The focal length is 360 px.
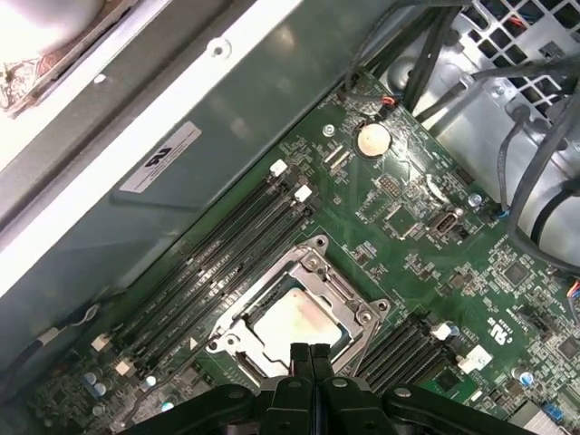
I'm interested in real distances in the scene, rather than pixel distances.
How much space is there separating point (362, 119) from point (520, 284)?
14.4 cm

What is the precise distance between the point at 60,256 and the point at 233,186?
122 millimetres

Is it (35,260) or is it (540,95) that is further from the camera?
(540,95)

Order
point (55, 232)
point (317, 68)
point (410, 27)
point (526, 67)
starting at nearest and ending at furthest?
point (55, 232) → point (317, 68) → point (526, 67) → point (410, 27)

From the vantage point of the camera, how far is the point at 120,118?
7.6 cm

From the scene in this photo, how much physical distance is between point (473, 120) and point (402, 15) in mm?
82

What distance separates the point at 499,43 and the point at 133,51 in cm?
22.1

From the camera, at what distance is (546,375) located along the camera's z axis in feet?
0.737

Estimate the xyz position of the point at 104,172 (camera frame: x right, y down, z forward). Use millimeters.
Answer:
(-39, -10, 77)

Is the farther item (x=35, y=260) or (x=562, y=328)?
(x=562, y=328)

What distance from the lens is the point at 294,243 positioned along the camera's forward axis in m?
0.225

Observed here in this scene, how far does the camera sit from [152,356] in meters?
0.224

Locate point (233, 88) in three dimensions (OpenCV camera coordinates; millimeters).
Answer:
(-17, -41, 111)

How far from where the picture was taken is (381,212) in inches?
8.83

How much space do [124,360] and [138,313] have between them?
29 mm

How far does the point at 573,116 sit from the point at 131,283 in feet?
0.812

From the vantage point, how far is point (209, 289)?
8.82 inches

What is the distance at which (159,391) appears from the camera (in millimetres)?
227

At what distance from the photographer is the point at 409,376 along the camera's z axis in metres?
0.222

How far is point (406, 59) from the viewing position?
23.8 centimetres

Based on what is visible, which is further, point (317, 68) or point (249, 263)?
point (249, 263)

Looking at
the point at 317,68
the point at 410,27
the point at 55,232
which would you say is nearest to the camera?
the point at 55,232

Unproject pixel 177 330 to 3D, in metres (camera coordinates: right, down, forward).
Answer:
(-0.070, 0.068, 0.225)
